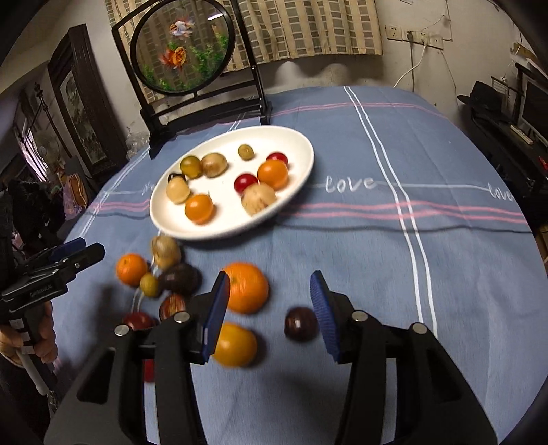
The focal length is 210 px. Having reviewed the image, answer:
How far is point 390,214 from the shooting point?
20.1cm

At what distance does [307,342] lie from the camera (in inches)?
5.90

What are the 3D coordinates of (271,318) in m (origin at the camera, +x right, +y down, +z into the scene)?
(0.001, 0.083, 0.171)

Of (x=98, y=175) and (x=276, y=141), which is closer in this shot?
(x=276, y=141)

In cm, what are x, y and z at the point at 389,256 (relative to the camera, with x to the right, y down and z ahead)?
(11.2, 3.1, 17.5)

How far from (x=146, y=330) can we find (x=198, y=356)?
0.089ft

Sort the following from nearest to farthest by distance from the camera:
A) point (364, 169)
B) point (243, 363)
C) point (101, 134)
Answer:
1. point (243, 363)
2. point (364, 169)
3. point (101, 134)

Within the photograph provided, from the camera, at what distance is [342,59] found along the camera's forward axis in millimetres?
775

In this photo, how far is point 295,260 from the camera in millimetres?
201

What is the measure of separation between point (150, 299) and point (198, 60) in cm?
52.6

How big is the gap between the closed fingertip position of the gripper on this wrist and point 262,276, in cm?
4.8

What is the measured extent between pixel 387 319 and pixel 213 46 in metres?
0.594

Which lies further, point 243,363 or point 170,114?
point 170,114

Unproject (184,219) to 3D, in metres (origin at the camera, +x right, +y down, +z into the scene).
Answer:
(-0.122, -0.005, 0.281)

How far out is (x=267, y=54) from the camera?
30.50 inches

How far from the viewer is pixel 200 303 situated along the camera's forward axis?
8.7 cm

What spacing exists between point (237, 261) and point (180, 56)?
52.2 cm

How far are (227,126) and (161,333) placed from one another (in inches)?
21.19

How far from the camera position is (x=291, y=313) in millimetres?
148

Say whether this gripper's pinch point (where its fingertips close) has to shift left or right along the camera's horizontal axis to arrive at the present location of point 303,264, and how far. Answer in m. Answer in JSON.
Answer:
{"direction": "right", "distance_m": 0.030}

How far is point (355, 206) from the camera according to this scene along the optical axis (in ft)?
0.733

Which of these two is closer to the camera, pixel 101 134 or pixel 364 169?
pixel 364 169

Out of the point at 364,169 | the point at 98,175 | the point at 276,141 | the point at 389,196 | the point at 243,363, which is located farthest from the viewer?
the point at 98,175

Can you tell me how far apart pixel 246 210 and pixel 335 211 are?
101mm

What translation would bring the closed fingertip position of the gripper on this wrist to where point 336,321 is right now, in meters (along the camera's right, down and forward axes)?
(0.026, 0.003, -0.053)

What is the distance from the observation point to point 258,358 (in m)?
0.148

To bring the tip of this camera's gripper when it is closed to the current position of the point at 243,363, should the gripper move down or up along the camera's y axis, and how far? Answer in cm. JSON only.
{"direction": "down", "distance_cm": 6.8}
